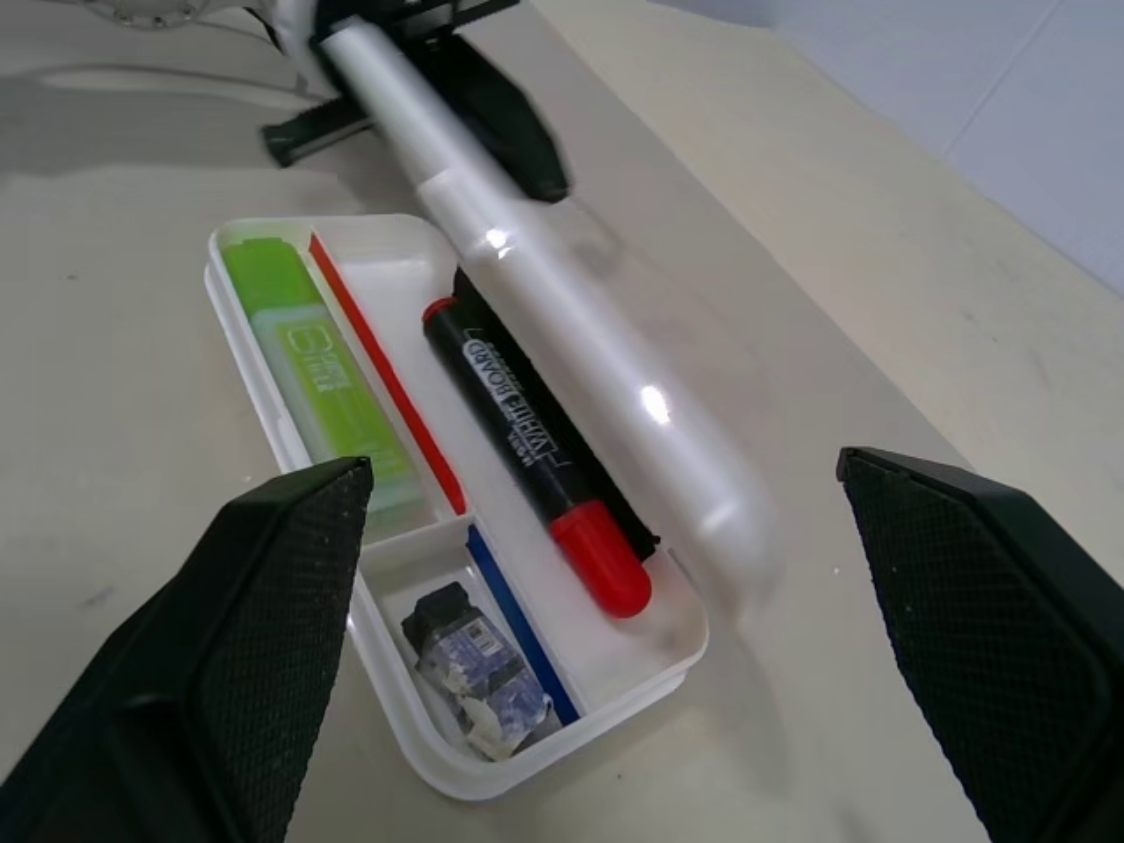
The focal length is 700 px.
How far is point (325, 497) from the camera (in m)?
0.085
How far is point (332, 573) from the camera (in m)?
0.087
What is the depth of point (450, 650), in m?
0.182
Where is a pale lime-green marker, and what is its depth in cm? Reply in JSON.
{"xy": [341, 420], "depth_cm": 21.6}
